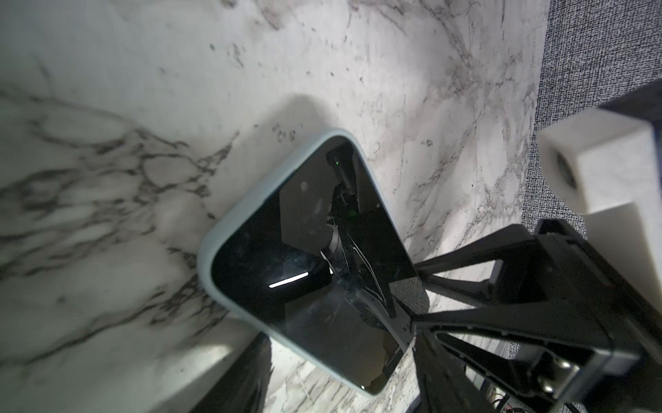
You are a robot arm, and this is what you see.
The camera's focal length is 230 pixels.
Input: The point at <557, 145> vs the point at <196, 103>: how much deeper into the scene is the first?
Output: 3.4 centimetres
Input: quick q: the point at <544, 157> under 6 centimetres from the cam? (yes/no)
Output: no
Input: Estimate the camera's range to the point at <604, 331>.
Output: 9.6 centimetres
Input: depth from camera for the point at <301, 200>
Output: 8.5 centimetres
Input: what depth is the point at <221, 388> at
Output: 6.3 centimetres
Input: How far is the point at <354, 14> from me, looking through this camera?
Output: 10.7 centimetres
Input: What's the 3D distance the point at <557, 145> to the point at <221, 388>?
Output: 15.5 centimetres
